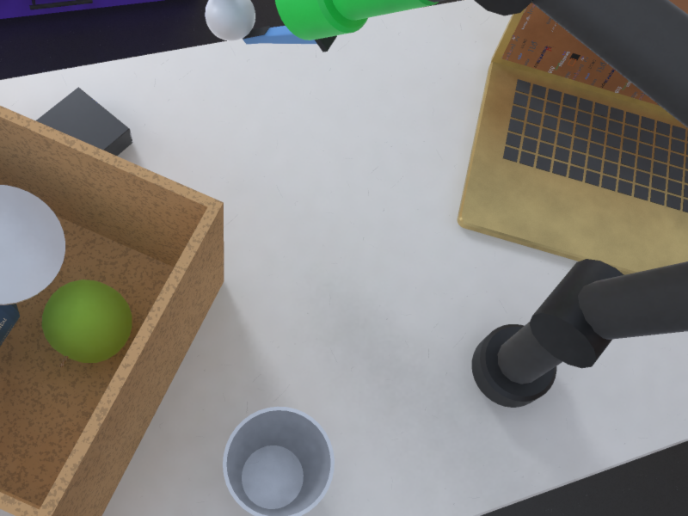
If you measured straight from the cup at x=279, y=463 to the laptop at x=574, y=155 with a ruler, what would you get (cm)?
About 47 cm.
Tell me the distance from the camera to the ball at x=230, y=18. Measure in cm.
About 63 cm.
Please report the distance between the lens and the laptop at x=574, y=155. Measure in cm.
85 cm from the camera.
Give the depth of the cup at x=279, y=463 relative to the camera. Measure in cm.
The camera is 68 cm from the cup at x=279, y=463.
